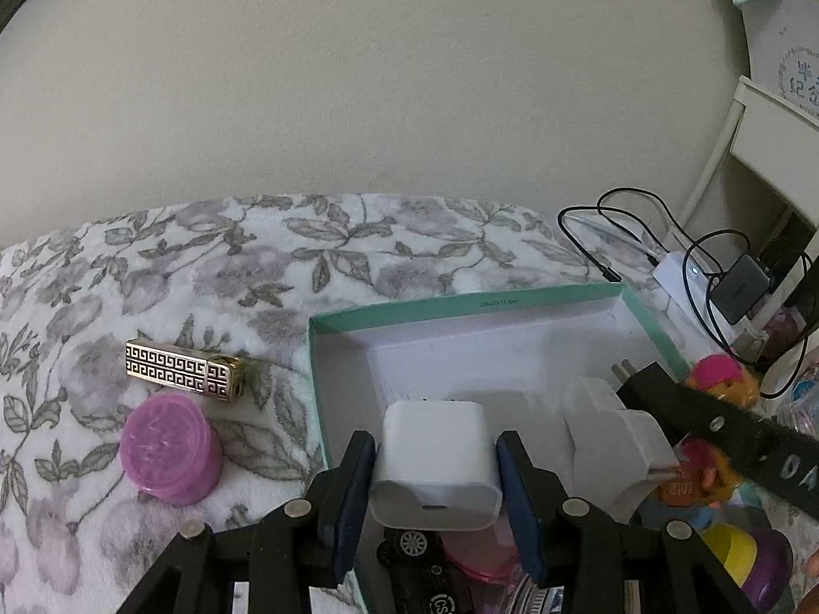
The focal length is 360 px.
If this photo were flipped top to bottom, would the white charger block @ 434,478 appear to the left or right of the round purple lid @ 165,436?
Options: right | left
right
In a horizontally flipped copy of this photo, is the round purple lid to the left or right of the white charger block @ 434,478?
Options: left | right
right
